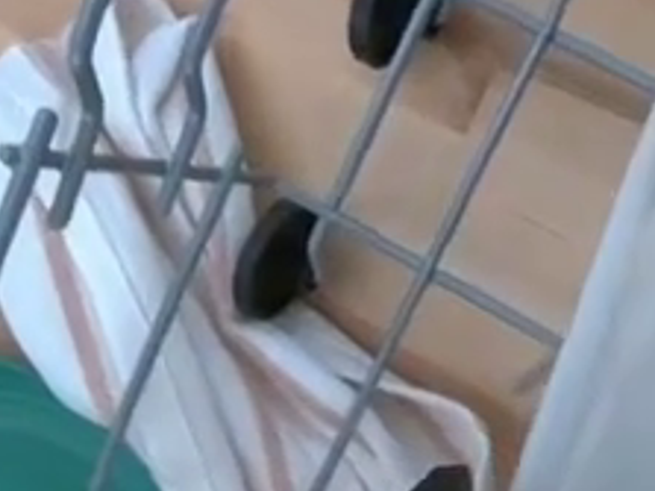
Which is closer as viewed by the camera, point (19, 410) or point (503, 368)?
point (503, 368)

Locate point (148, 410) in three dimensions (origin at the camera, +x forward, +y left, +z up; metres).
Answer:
(0.314, 0.056, -0.054)

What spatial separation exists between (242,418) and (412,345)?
0.214 ft

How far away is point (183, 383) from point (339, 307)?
6.5cm

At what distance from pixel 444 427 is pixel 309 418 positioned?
0.047m

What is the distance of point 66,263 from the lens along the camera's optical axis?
32.9 cm

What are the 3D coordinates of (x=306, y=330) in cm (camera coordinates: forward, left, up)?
(33.7, 0.6, -3.0)

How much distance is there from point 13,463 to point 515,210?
22.9cm

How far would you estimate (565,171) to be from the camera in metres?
0.316

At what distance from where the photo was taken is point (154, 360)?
0.310m

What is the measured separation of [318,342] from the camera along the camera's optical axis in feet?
1.102

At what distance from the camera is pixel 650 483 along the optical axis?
0.074 m

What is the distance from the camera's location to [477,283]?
1.077 feet

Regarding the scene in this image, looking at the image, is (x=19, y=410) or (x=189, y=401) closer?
(x=189, y=401)

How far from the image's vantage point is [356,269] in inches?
13.62

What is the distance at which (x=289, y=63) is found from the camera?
357mm

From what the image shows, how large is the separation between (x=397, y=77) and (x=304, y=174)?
0.166 ft

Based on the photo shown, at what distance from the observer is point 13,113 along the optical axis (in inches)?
13.71

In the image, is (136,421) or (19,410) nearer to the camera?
(136,421)

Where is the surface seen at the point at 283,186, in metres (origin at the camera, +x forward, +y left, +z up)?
(0.341, 0.014, 0.020)

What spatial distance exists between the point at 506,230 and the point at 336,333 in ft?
0.234
